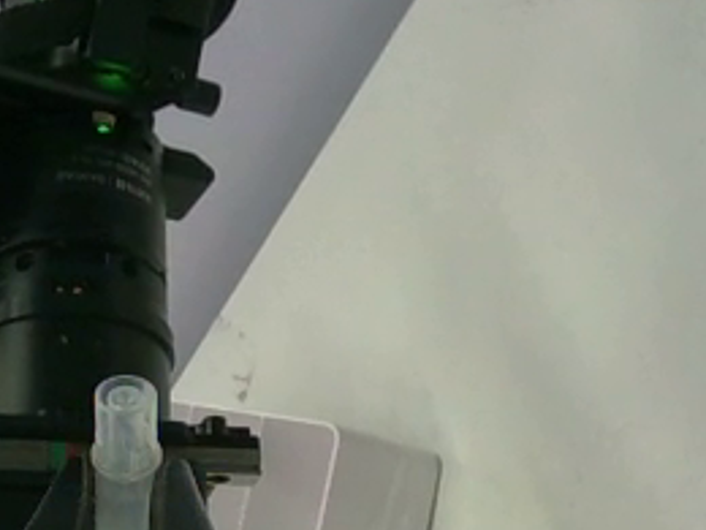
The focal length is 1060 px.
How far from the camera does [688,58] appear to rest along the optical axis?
527 mm

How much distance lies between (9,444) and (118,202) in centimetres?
8.8

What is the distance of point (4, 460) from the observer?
22.3cm

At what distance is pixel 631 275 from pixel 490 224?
0.382 feet

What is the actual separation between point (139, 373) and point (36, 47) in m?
0.09

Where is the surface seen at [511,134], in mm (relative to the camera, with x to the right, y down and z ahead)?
(87, -72, 628)

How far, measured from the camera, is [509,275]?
59.5 cm

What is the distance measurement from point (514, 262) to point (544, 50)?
0.12m

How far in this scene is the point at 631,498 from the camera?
48.0cm

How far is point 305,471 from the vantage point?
1.959 feet

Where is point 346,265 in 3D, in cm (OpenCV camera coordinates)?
(-0.6, 0.1, 74.7)

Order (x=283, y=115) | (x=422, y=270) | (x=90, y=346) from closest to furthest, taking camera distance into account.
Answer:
(x=90, y=346) < (x=422, y=270) < (x=283, y=115)

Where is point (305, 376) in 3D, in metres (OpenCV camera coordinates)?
(-0.034, 0.079, 0.750)

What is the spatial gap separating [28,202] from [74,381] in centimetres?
5.4

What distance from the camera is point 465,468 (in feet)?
1.90

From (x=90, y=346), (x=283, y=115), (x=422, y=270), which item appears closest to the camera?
(x=90, y=346)

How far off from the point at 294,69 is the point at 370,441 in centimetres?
34.9

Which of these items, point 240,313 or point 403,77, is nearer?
point 403,77

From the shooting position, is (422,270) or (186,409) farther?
(186,409)

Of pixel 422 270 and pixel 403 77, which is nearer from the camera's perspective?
pixel 422 270

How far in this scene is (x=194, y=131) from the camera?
833 mm

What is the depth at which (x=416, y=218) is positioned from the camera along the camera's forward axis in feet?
2.26

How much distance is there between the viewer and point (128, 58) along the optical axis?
282 mm
